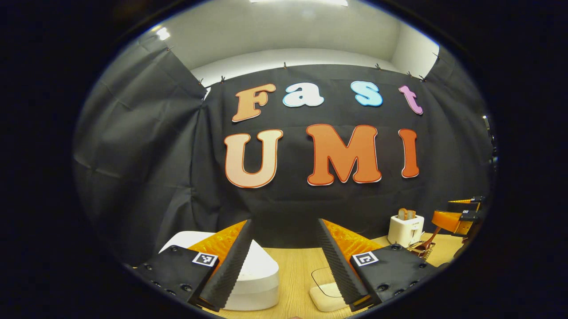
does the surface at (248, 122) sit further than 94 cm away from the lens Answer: no
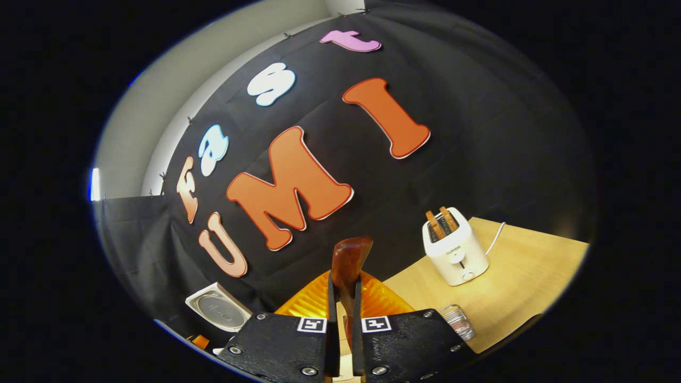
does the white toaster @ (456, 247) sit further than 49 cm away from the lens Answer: no
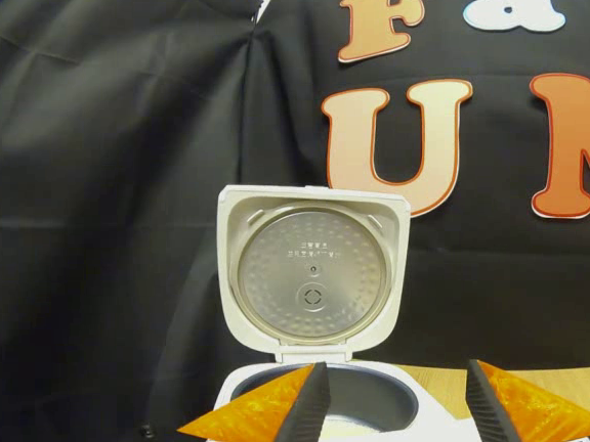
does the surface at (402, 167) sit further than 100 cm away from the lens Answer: no
